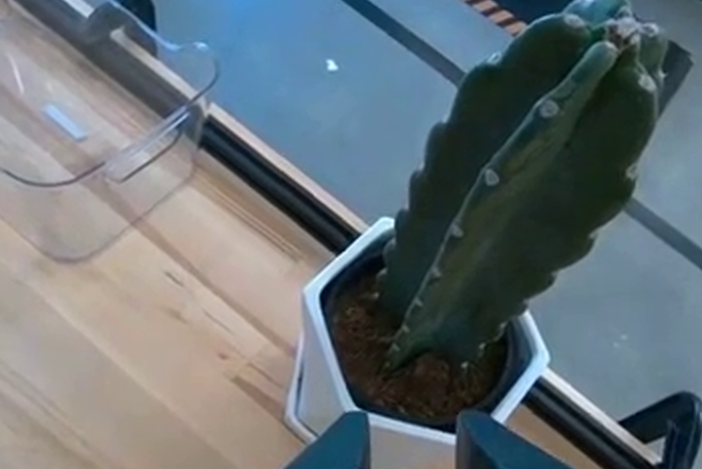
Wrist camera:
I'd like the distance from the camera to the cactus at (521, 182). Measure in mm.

215 mm

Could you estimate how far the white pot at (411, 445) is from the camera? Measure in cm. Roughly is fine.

36 cm

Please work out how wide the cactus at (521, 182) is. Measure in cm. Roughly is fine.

7 cm

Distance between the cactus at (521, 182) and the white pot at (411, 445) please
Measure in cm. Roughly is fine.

18 cm

